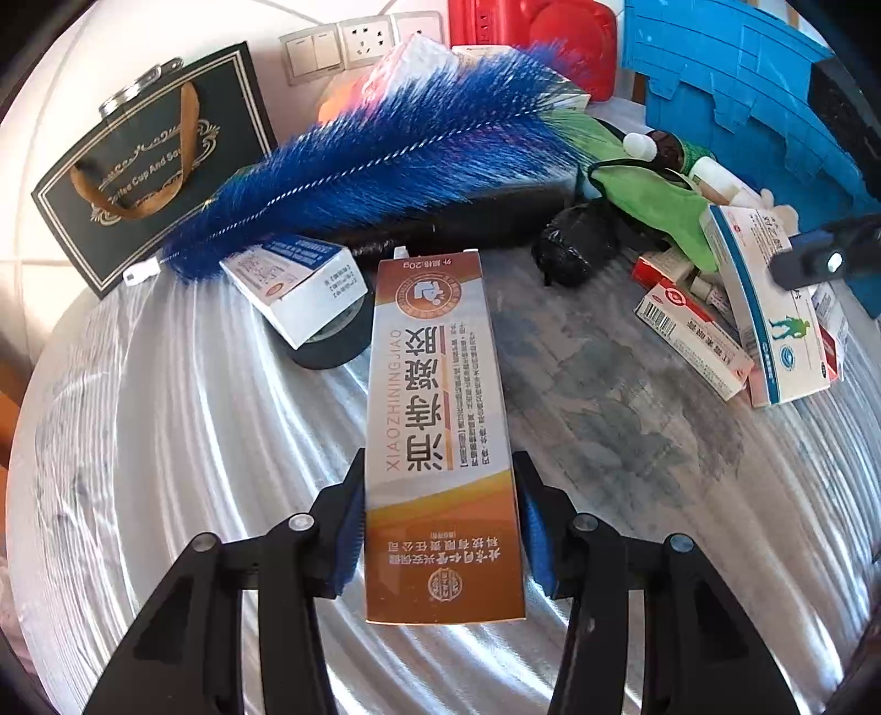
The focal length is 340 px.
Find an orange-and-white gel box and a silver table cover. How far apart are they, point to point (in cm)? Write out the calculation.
Orange-and-white gel box: pixel (441, 542), depth ≈ 8.1 cm
Silver table cover: pixel (169, 421), depth ≈ 13.9 cm
Difference in the image plane ≈ 14.9 cm
Depth difference = 13.9 - 8.1 = 5.8 cm
Total distance = √(difference in the image plane² + depth difference²) = √(14.9² + 5.8²) = 16.0 cm
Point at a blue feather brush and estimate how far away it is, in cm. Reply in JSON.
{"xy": [457, 135], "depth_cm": 12.5}
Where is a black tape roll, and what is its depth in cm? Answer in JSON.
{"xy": [344, 339], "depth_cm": 14.2}
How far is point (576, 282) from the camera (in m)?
0.160
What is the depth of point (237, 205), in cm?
15.8
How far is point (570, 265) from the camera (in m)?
0.151
